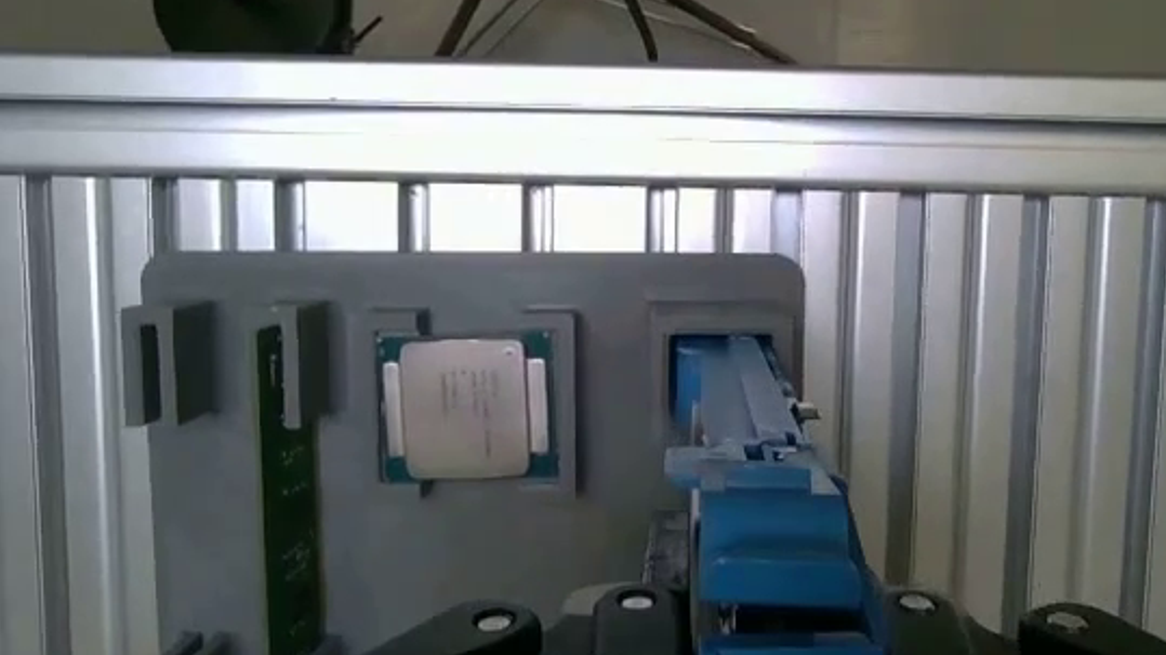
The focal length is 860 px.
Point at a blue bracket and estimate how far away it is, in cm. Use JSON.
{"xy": [788, 610], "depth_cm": 10.9}
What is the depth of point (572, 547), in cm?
26.7
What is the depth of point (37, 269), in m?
0.268
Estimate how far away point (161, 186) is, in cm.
27.0
